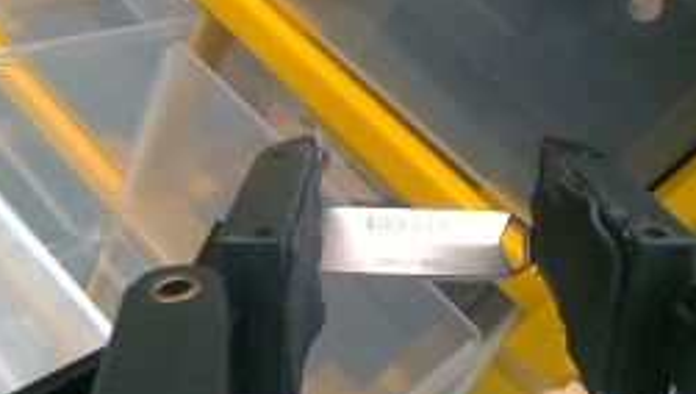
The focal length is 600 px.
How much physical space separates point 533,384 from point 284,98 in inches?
3.80

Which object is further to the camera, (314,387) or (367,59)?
(314,387)

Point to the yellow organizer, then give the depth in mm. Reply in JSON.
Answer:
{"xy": [345, 112], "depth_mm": 152}

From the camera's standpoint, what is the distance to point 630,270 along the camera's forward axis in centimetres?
7.2

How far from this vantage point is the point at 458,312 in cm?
14.6

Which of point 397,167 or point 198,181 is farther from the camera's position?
point 198,181

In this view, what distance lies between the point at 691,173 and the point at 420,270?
0.060 m

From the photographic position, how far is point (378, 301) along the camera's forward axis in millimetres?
167

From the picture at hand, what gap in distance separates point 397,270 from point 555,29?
0.068 metres

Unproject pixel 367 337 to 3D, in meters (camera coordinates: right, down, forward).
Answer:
(0.006, 0.039, 0.174)

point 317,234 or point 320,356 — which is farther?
point 320,356

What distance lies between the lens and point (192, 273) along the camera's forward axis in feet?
0.239

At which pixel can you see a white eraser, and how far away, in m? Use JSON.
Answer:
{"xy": [420, 240], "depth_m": 0.089}

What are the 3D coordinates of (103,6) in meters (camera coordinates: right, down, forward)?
(-0.080, -0.063, 0.197)

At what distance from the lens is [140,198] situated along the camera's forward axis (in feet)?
0.697

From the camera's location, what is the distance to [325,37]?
155 millimetres

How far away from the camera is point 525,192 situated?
13.9cm

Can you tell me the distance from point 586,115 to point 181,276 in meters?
0.093

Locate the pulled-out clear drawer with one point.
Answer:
(40, 159)

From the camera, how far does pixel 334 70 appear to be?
0.154 meters
